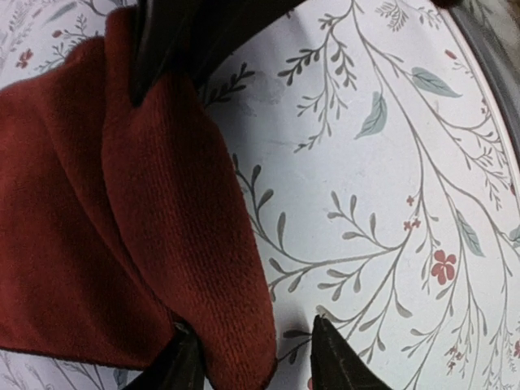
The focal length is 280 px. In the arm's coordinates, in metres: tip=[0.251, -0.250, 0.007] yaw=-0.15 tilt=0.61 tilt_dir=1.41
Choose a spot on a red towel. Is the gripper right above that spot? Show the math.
Red towel: at (127, 239)
Spot straight below the gripper: (258, 331)
Error right in the image: about -0.041 m
Error up in the image: about 0.033 m
Image right, in the arm's axes = (cos(yaw), sin(yaw)) = (cos(-0.15), sin(-0.15)) = (0.989, -0.149)
Image up, in the arm's axes = (-sin(yaw), cos(yaw)) = (0.149, 0.989)
Move = error right * image right + error up * image up = -0.041 * (0.989, -0.149) + 0.033 * (0.149, 0.989) = (-0.036, 0.039) m
New position = tip + move = (0.251, -0.250) + (-0.036, 0.039) = (0.215, -0.211) m
Length of the move = sqrt((-0.036)^2 + 0.039^2) = 0.053 m
Lined up (within 0.02 m)? 0.053 >= 0.02, so no
